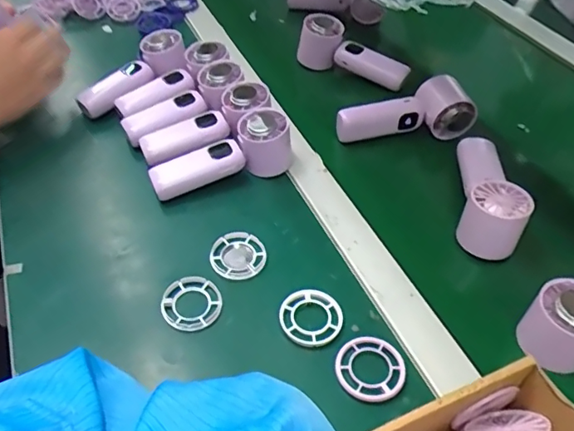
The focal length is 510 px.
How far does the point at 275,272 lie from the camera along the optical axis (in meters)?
0.480

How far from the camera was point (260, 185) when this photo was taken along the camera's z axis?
56.5cm

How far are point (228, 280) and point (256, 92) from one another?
22.5 centimetres

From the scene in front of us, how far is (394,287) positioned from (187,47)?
1.387ft

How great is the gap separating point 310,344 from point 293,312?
33mm

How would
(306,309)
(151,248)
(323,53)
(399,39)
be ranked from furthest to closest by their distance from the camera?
(399,39)
(323,53)
(151,248)
(306,309)

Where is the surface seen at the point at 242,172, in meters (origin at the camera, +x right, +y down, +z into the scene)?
(-0.049, -0.047, 0.562)

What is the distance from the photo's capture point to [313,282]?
0.470 metres

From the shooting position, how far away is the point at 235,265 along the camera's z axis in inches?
18.92

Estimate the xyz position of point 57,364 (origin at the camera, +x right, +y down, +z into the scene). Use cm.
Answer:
(-11.8, 7.7, 25.9)

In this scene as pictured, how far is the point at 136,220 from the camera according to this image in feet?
1.730

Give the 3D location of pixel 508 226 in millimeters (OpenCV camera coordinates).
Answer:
(201, 10, 479)

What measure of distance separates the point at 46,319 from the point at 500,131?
2.848 feet

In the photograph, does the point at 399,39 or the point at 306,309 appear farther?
the point at 399,39

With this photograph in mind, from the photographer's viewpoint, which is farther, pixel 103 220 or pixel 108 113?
pixel 108 113

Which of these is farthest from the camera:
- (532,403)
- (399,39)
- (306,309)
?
(399,39)

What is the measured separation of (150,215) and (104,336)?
129mm

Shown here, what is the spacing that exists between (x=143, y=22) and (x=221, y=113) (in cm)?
33.6

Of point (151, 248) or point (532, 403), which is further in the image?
point (151, 248)

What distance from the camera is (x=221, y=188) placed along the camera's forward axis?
0.553 m

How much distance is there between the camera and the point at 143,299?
0.474m

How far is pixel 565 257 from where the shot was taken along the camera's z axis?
0.505 m

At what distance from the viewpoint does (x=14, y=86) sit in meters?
0.565
